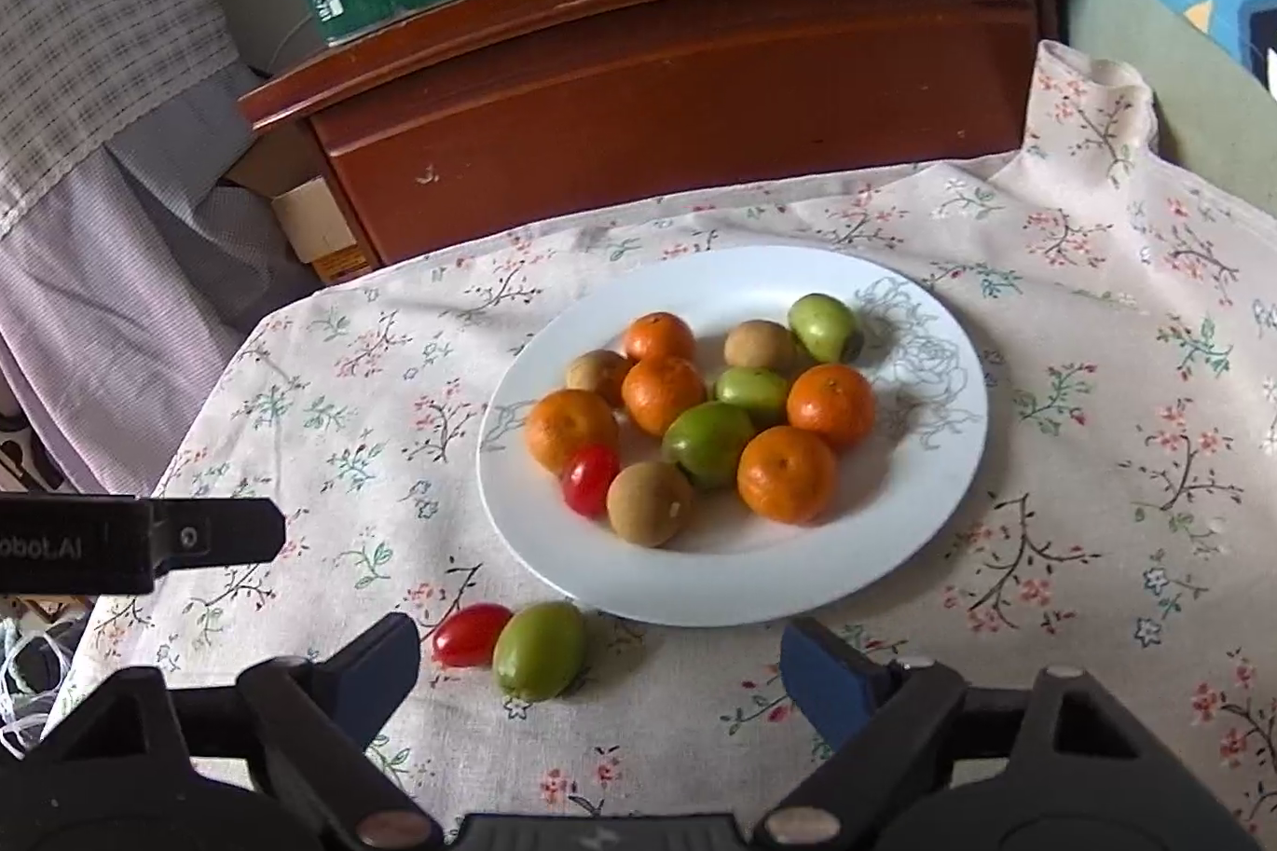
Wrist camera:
A snug case is made for the white plate at [734, 569] and another for the green fruit at [542, 644]. Which case should the gripper reach for to store the green fruit at [542, 644], the smaller box or the bigger box?
the smaller box

A snug case is made for the white plate at [734, 569] and another for the brown oval fruit at [651, 497]. Which case should the gripper reach for to store the white plate at [734, 569], the bigger box or the smaller box?
the bigger box

